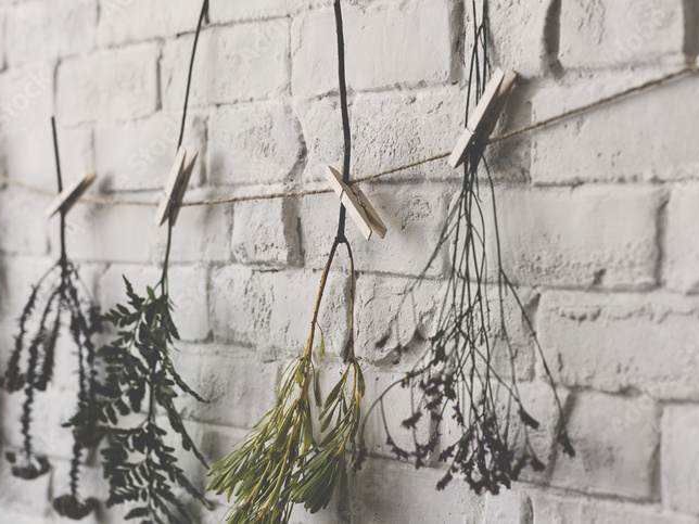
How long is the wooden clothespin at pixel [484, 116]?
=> My estimate is 0.075 m.
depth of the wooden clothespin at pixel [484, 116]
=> 0.611 m, roughly.
